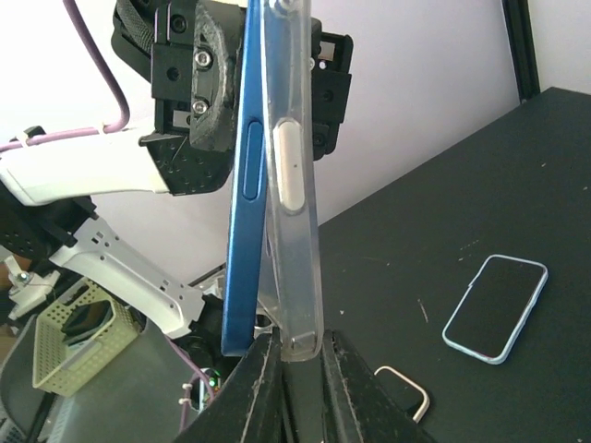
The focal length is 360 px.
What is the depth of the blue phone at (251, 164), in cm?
8.4
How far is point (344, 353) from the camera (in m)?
0.08
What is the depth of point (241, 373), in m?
0.07
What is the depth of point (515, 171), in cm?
62.0
